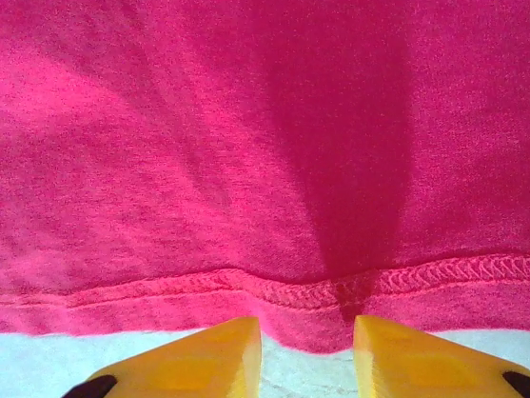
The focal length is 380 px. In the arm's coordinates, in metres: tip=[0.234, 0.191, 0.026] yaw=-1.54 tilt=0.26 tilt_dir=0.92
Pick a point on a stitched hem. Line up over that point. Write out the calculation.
Stitched hem: at (284, 292)
Going straight down, the gripper lands at: (313, 309)
Gap right in the picture ≈ -0.008 m
Gap up in the picture ≈ 0.004 m
Picture right, in the arm's axes = (cos(yaw), sin(yaw)) = (cos(-1.54), sin(-1.54)) = (0.031, -1.000)
Picture up, in the arm's axes = (-sin(yaw), cos(yaw)) = (1.000, 0.031)
Move = gap right × picture right + gap up × picture up = -0.008 × (0.031, -1.000) + 0.004 × (1.000, 0.031) = (0.004, 0.008) m
New position = tip + move = (0.234, 0.191) + (0.004, 0.008) = (0.238, 0.199) m
Distance to move = √(0.004² + 0.008²) = 0.009 m
Already lined up (within 0.02 m)? 0.009 < 0.02, so yes
